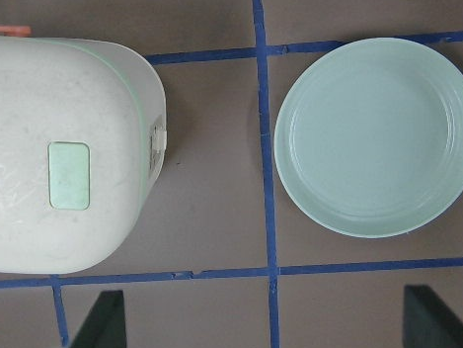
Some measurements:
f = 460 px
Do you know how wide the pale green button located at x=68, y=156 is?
Looks like 1.0 in.
